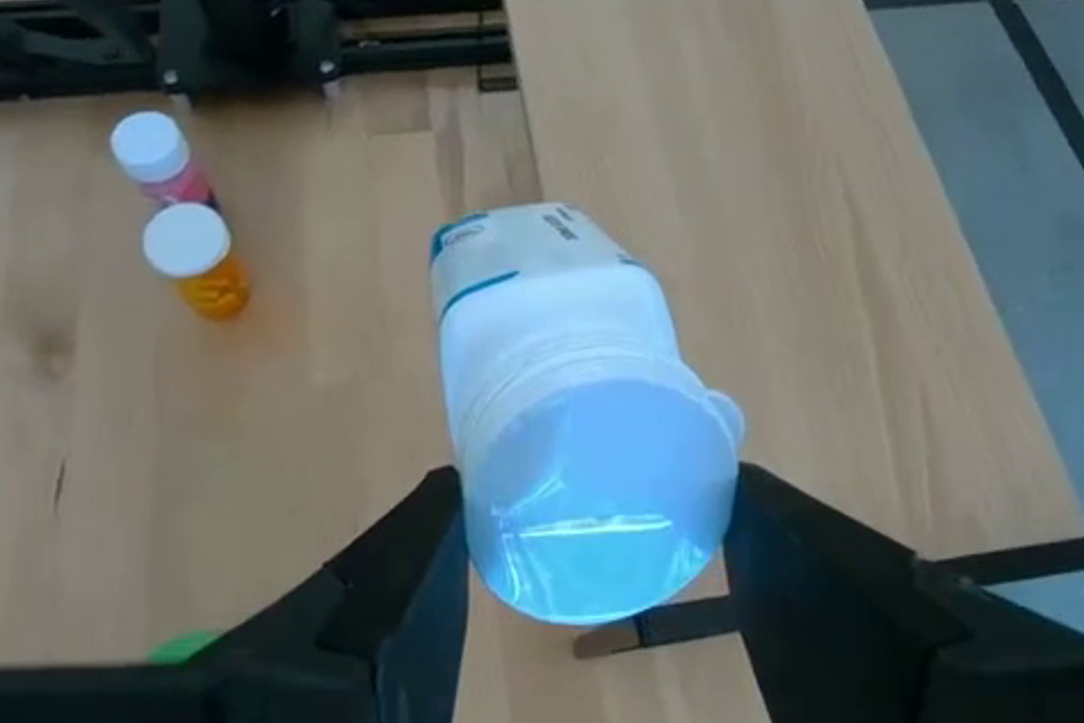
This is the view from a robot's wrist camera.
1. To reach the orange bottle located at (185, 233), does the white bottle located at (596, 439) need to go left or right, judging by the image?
Left
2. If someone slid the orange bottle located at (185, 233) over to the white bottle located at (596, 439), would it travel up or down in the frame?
Down
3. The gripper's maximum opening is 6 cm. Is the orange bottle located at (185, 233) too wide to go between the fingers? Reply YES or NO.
NO
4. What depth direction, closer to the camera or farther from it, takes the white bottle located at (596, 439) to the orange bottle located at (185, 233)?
Farther
